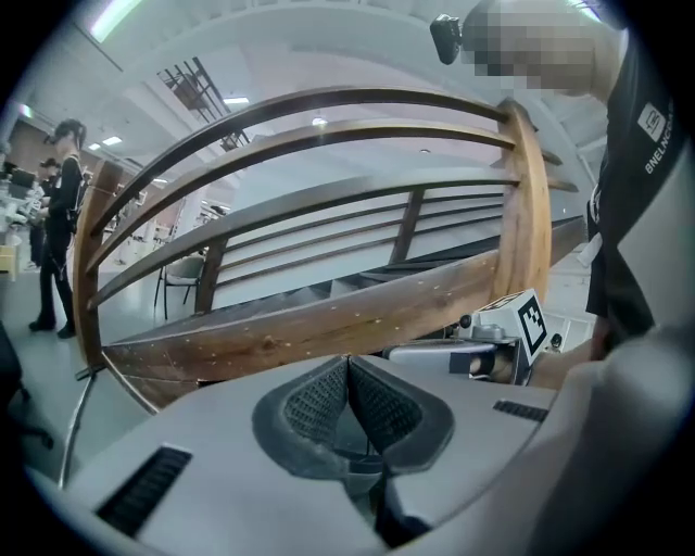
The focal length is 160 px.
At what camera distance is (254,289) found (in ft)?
5.745

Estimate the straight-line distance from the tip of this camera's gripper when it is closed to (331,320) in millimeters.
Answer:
377

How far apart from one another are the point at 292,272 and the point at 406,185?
160.1cm

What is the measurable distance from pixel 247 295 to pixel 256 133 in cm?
399.0

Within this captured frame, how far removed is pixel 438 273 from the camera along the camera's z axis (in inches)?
19.58

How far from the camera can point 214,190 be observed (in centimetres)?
327.5

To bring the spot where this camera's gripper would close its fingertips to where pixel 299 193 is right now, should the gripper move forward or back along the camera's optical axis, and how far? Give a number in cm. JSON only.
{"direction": "forward", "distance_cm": 25.6}

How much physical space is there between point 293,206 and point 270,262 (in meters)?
1.594

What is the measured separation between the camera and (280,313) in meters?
0.464

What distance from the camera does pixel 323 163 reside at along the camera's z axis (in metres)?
1.905

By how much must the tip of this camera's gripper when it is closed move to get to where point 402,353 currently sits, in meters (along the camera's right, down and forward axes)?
(0.041, 0.018, 0.026)

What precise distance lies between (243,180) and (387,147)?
2.051 m

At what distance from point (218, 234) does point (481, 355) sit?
21.26 inches

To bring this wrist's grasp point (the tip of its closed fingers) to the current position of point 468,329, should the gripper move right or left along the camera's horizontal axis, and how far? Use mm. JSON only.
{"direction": "right", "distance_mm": 142}

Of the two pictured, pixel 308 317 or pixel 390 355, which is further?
pixel 308 317

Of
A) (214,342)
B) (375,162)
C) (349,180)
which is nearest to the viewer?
(349,180)

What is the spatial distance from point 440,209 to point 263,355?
7.439ft

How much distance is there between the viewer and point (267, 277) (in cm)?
176.4

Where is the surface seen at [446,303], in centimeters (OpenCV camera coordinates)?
(33.1, 9.8, 49.8)

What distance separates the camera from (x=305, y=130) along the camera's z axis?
1.171 ft

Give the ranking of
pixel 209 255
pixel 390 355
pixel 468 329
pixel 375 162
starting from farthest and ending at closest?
pixel 375 162 > pixel 209 255 > pixel 468 329 > pixel 390 355

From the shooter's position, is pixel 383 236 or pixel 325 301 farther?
pixel 383 236

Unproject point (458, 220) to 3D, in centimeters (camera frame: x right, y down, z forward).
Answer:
(146.3, -70.5, 187.7)

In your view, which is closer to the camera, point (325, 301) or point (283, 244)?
point (325, 301)

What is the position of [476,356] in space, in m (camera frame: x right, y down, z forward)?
(0.118, 0.076, 0.119)

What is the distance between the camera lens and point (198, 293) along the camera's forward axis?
1.606 m

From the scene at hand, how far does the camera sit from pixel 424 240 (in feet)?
6.008
